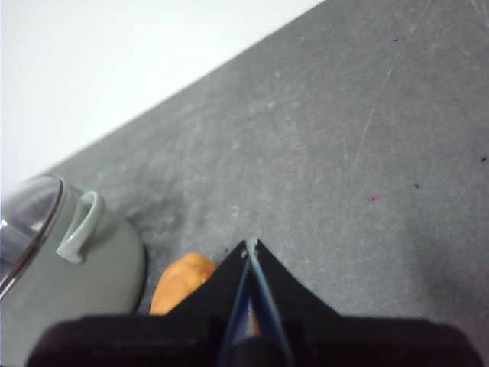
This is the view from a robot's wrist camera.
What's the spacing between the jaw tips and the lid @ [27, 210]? 39.9 cm
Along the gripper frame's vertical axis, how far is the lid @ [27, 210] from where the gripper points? 11.4 cm down
